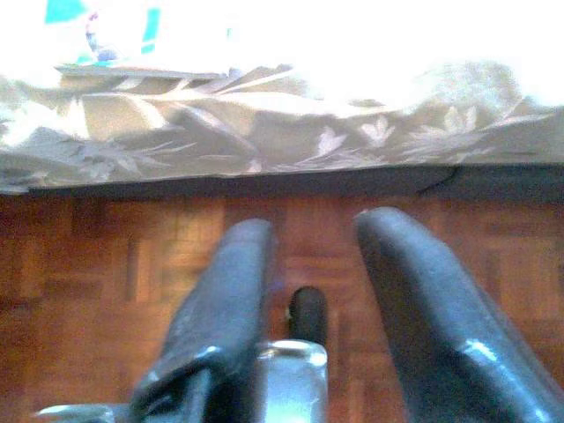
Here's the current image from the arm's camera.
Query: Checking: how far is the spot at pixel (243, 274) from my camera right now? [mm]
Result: 66 millimetres.
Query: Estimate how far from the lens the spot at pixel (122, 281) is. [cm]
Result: 72.7 centimetres.
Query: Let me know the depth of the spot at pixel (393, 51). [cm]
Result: 29.6 centimetres.
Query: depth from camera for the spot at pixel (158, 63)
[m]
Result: 0.293 metres.
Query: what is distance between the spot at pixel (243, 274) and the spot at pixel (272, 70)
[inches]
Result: 10.7 inches.
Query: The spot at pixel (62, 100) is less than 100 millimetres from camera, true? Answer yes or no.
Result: No.
